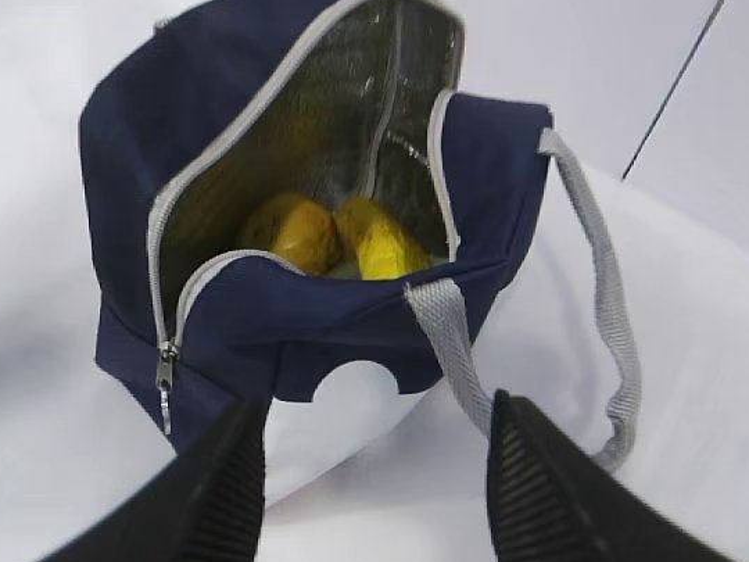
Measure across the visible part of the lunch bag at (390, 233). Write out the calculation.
Physical size ≈ 22.9 cm
Opposite edges: (94, 263), (598, 212)
Size in pixels = sqrt((598 - 94)^2 + (263 - 212)^2) = 507 px
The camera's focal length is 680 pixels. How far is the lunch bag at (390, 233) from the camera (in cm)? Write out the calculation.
Distance from the camera = focal length * physical size / size in pixels = 680 * 22.9 / 507 = 30.7 cm
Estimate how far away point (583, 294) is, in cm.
54.9
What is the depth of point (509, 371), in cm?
48.5
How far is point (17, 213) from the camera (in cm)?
49.8
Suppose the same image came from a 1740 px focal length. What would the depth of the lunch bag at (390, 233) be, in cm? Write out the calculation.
Distance from the camera = focal length * physical size / size in pixels = 1740 * 22.9 / 507 = 78.6 cm
